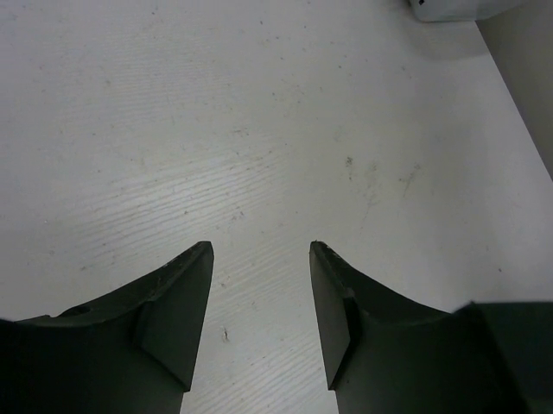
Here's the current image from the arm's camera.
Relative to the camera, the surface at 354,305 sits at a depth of 8 centimeters.
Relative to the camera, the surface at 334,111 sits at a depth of 34 centimeters.
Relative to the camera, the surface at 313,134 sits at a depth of 32 centimeters.
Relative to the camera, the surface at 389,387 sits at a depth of 6 centimeters.
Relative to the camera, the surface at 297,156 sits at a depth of 31 centimeters.
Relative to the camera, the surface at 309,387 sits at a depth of 26 centimeters.
